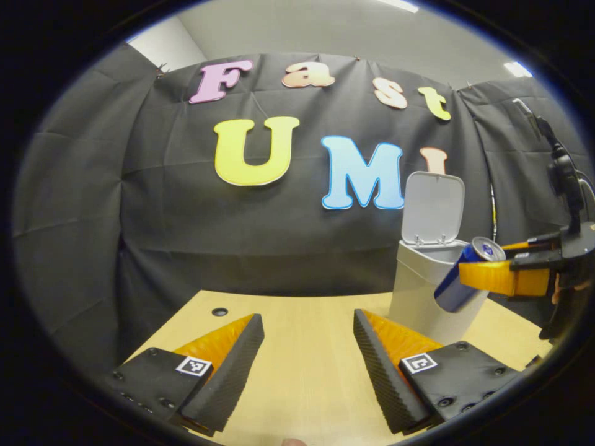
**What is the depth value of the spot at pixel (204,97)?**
approx. 68.5 centimetres

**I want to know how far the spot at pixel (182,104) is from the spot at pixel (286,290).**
approx. 111.1 centimetres

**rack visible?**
no

